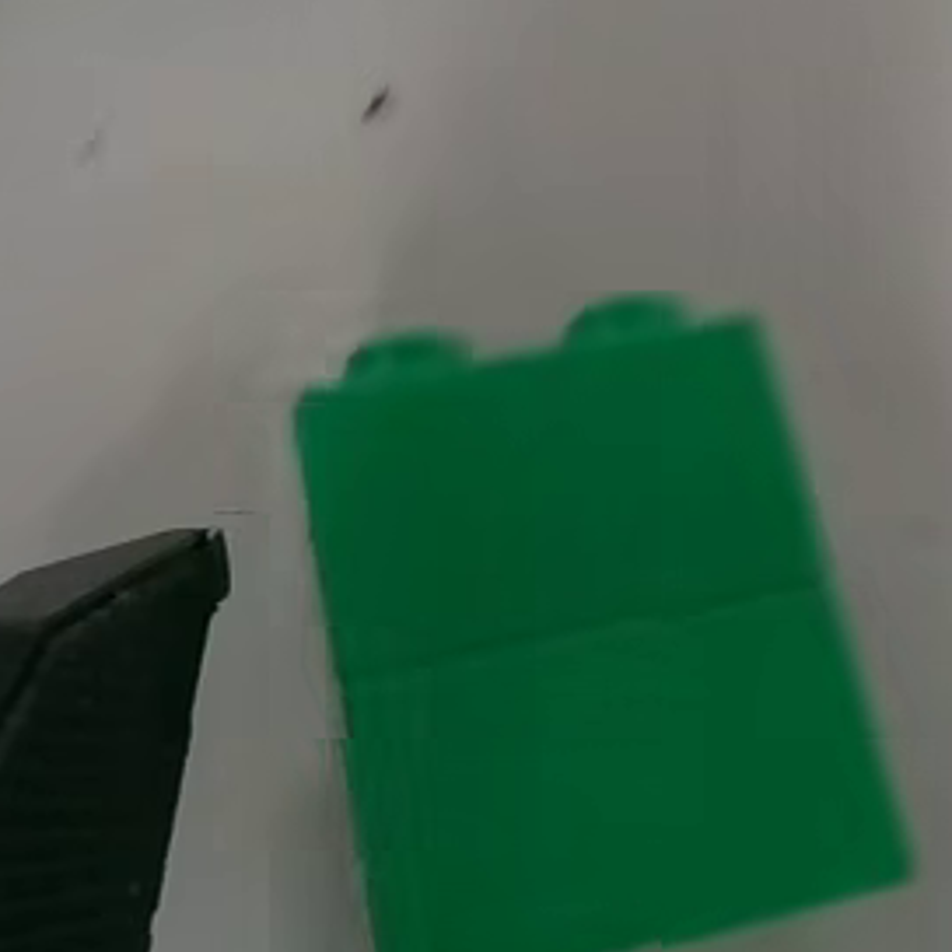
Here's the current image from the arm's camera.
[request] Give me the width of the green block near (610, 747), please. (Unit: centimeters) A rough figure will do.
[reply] Approximately 3 centimeters.
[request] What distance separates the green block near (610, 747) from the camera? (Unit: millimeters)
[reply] Estimated at 91 millimeters.
